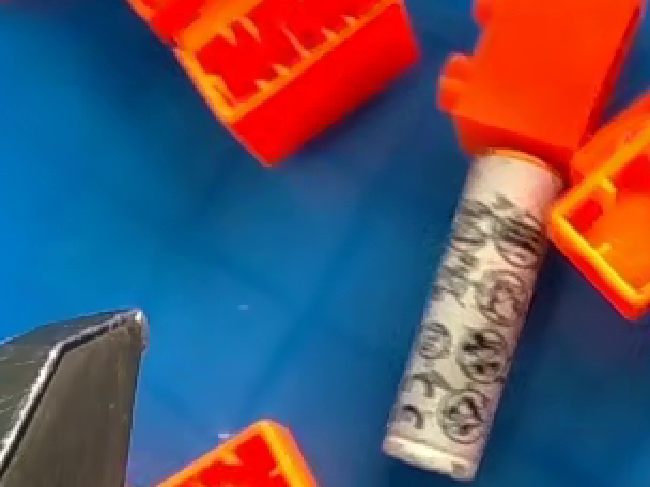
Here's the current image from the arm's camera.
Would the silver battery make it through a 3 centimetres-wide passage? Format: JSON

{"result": true}

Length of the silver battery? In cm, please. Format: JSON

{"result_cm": 4.8}

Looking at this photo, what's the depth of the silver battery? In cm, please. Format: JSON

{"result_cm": 12.2}

